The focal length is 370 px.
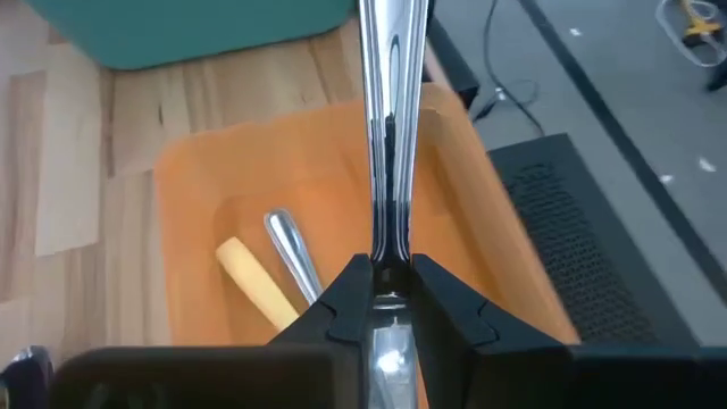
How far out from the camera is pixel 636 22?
1520 mm

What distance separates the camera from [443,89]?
0.765 feet

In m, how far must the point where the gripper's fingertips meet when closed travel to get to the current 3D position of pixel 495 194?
0.13

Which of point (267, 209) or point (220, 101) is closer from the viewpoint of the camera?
point (267, 209)

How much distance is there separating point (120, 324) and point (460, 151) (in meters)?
0.24

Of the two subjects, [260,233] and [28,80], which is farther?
[28,80]

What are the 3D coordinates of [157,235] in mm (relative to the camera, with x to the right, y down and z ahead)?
(-143, 20, 259)

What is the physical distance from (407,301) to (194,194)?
0.18 m

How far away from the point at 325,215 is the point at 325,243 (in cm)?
2.1

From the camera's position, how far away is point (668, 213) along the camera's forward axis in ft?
3.82

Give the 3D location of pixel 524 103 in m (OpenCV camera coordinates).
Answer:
(0.600, -0.375, 1.333)

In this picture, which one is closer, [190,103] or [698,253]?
[190,103]

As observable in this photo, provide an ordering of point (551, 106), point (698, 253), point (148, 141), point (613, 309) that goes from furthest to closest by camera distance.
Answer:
point (551, 106) > point (698, 253) > point (613, 309) > point (148, 141)

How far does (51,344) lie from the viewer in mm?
228

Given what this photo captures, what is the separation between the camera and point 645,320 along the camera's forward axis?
1.303 feet

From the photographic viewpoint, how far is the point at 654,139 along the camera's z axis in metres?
1.28

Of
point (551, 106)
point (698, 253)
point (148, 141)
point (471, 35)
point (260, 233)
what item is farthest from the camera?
point (471, 35)

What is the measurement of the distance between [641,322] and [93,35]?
578 mm

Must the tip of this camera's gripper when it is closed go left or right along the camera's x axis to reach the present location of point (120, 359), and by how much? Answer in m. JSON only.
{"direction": "left", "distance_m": 0.033}

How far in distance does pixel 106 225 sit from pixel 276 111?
15.2 cm

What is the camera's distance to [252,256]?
24.3cm

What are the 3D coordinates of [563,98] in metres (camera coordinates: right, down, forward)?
(0.753, -0.401, 1.346)

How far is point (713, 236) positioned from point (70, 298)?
5.175ft

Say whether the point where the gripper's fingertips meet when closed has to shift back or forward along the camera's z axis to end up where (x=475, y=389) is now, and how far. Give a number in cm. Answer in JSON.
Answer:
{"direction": "back", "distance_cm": 4.9}

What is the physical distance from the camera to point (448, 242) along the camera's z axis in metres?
0.26

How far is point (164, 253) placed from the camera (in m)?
0.19

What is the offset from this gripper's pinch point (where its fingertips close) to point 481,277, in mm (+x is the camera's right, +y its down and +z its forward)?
(72, 29, 140)
